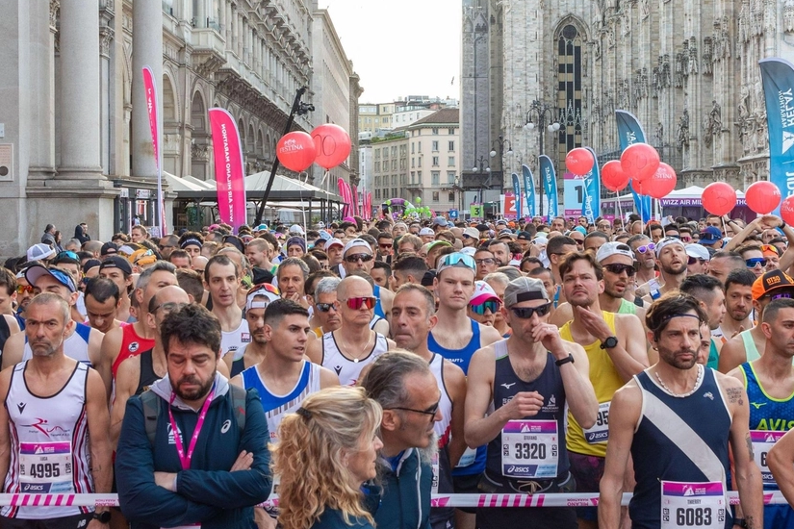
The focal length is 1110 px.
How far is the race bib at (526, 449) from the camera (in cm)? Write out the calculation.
Opposite edges: (500, 453), (559, 453)
Real size ≈ 28.9 cm
Apparent size = 559 - 500 = 59 px
Distance from the camera = focal length × real size / apparent size = 1110 × 28.9 / 59 = 543.7 cm
